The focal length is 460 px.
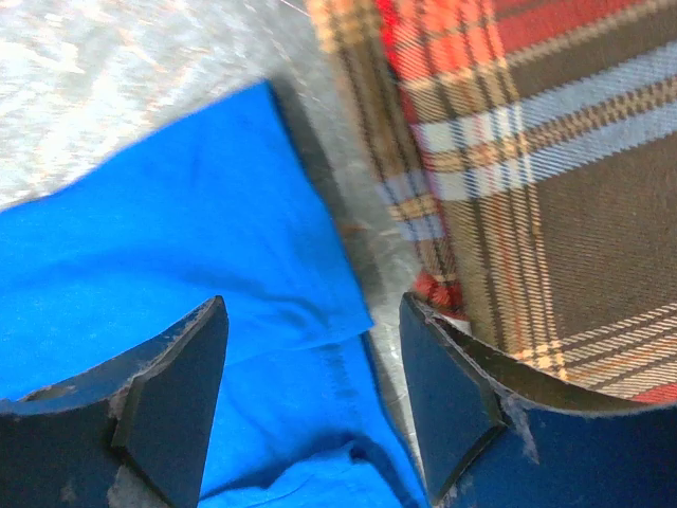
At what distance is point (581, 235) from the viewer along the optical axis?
0.119 meters

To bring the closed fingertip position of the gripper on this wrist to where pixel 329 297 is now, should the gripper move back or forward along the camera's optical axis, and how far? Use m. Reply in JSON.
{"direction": "forward", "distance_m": 0.041}

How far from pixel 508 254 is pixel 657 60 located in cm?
5.3

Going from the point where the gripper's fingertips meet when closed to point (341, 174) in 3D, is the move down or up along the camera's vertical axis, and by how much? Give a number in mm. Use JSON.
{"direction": "up", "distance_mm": 49}

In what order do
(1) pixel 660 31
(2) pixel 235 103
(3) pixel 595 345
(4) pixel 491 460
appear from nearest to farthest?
(4) pixel 491 460, (1) pixel 660 31, (3) pixel 595 345, (2) pixel 235 103

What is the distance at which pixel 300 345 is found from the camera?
7.69 inches

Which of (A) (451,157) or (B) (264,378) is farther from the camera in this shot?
(B) (264,378)

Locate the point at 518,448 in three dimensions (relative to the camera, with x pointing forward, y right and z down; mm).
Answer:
(64, 25, 27)

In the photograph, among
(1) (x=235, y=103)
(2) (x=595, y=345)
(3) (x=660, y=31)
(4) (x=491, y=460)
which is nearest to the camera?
(4) (x=491, y=460)

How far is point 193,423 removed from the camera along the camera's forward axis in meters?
0.107

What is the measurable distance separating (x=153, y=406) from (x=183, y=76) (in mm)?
147

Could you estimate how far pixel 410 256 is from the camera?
0.185 meters

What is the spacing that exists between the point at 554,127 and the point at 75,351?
0.710 feet

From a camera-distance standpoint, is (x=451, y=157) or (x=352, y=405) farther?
(x=352, y=405)

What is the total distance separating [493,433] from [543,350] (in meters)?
0.064

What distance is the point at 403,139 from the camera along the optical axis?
14.2 cm

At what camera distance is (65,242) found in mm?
202

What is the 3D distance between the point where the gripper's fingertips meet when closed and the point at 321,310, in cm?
4.3

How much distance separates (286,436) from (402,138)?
140 millimetres

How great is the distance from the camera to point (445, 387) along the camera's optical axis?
99mm

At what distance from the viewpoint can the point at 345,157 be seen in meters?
0.182

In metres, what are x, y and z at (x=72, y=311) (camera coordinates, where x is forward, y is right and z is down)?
(0.207, -0.124, 0.027)

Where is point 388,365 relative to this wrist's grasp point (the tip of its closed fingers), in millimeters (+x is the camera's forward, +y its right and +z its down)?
(45, 30, 30)

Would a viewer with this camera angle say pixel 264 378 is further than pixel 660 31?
Yes

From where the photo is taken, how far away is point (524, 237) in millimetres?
120

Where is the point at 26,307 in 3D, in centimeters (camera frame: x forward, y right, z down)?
(21.0, -14.9, 2.6)

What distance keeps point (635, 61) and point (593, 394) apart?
75 millimetres
